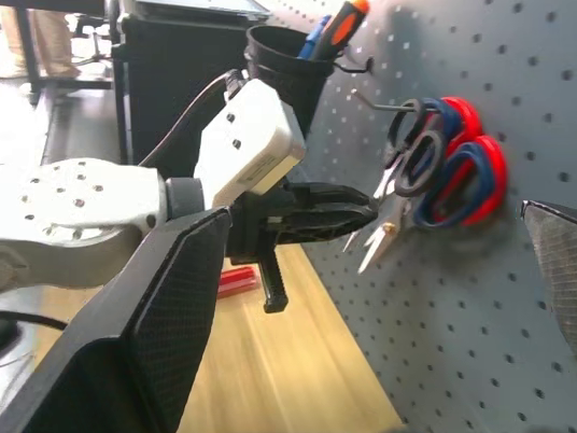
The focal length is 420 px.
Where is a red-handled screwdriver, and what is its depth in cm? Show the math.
Location: (342, 26)
Edges: (330, 22), (351, 37)
Apparent size = sqrt((351 - 330)^2 + (37 - 22)^2) = 26 px
Real size: about 2.2 cm
Distance = focal length * real size / apparent size = 420 * 2.2 / 26 = 35.5 cm
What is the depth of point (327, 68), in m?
0.368
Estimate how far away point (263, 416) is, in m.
0.359
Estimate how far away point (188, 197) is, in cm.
23.4
